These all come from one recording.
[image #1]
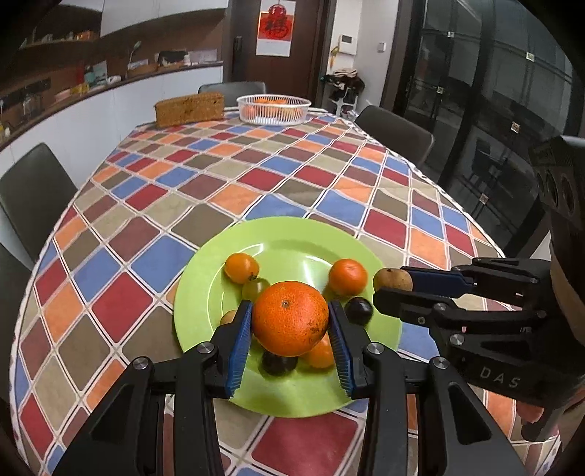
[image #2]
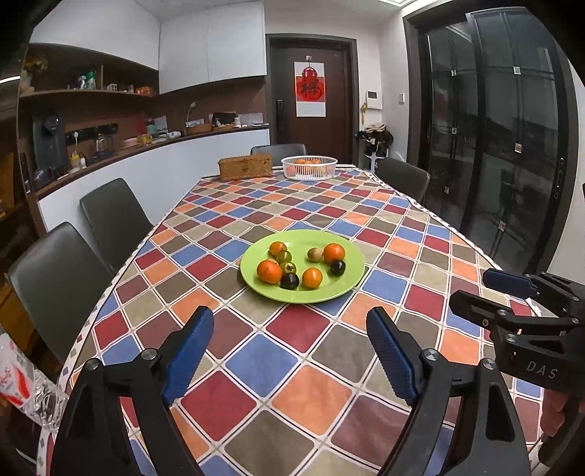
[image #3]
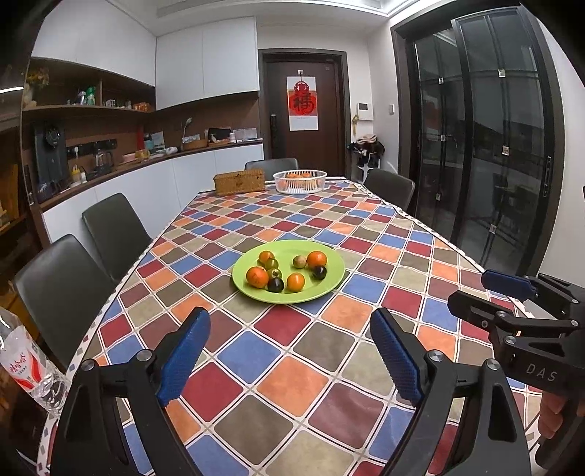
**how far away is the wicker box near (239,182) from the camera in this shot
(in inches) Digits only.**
41.4

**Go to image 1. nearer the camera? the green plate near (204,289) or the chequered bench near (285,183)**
green plate

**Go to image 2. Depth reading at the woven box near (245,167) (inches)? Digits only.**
38.9

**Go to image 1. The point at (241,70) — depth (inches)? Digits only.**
62.0

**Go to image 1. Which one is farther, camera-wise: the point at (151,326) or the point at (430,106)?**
point at (430,106)

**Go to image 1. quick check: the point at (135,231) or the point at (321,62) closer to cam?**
point at (135,231)

